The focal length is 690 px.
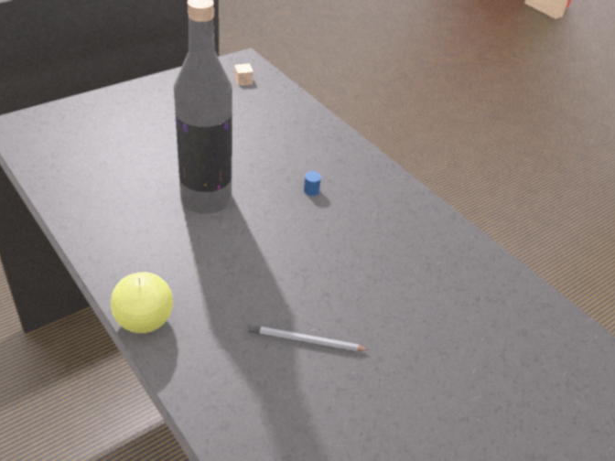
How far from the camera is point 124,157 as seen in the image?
3.522 feet

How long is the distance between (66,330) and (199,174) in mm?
909

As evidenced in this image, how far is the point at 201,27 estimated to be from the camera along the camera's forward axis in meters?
0.823

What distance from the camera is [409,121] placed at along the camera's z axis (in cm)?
247.4

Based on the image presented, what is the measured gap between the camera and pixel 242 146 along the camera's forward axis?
111.8cm

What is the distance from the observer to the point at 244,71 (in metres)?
1.242

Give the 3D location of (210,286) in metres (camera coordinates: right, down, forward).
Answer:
(-0.126, 0.073, 0.889)

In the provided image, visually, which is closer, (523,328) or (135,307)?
(135,307)

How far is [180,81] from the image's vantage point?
86.9cm

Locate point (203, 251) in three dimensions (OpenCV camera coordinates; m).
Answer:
(-0.141, 0.029, 0.934)

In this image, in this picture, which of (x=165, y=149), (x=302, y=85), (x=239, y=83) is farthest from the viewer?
(x=302, y=85)

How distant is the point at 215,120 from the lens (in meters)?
0.890

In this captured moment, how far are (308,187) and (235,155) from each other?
147 millimetres

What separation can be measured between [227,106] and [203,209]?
0.546 ft

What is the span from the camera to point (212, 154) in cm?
92.4

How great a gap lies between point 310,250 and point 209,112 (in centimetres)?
23.4

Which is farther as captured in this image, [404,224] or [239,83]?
[239,83]

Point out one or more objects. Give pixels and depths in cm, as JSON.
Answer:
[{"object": "pencil", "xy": [305, 338], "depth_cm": 82.9}, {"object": "cap", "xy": [312, 183], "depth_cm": 102.3}, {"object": "bottle", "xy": [203, 119], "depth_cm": 88.3}, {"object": "cube", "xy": [243, 74], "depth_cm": 124.4}]
